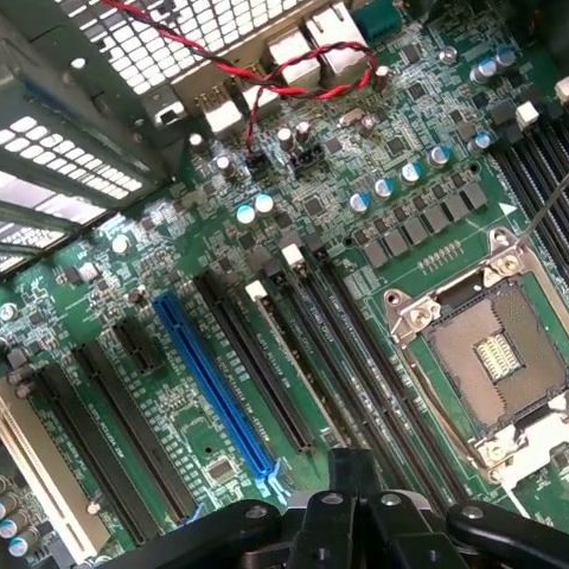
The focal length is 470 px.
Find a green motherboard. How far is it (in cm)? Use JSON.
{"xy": [328, 213], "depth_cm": 21.1}
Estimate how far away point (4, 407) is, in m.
0.193
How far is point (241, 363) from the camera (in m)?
0.211
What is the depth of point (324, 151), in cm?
20.0
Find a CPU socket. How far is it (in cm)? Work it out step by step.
Pixel: (494, 356)
Endpoints: (453, 279), (551, 450)
Apparent span = sqrt((551 - 453)^2 + (450 - 279)^2) = 197 px
True span: about 8.6 cm
Distance from the camera = focal length * true span / apparent span = 470 * 8.6 / 197 = 20.5 cm
